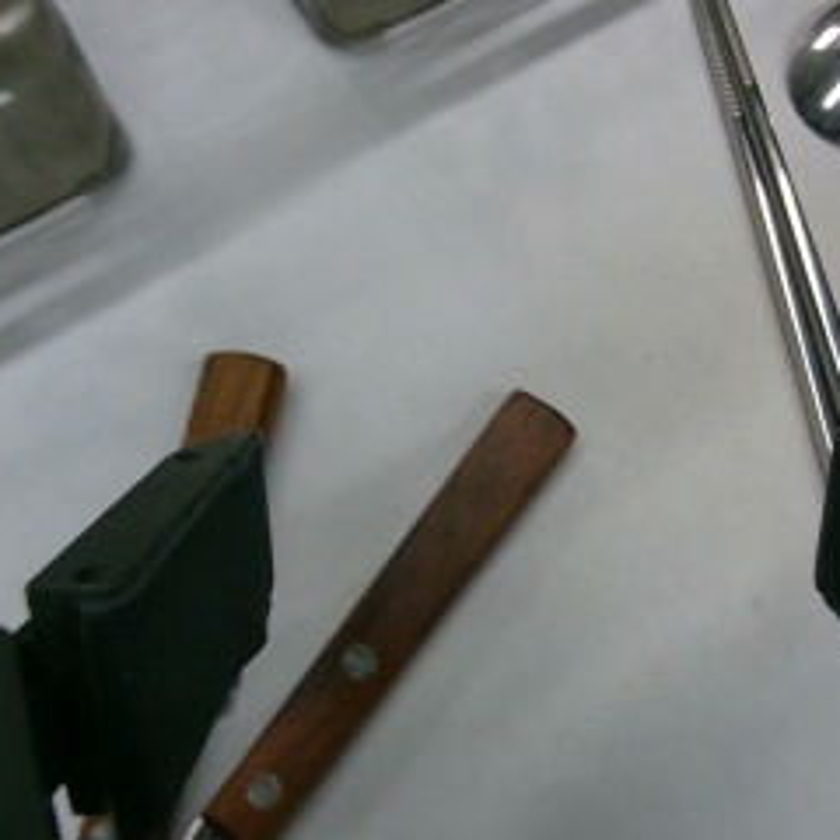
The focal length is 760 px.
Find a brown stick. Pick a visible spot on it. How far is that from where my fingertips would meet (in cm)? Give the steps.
Where the fingertips would meet: at (550, 471), depth ≈ 11.4 cm
Brown stick: at (505, 467), depth ≈ 14.9 cm
Ahead = object depth − fingertip depth = 14.9 − 11.4 = 3.5 cm
Right of the fingertips ≈ -0.6 cm
Down from the fingertips ≈ 0.2 cm
Straight-line distance = √(ahead² + right² + down²) = √(3.5² + (-0.6)² + 0.2²) = 3.6 cm
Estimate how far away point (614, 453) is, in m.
0.162
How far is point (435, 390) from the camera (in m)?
0.162
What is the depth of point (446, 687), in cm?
14.7
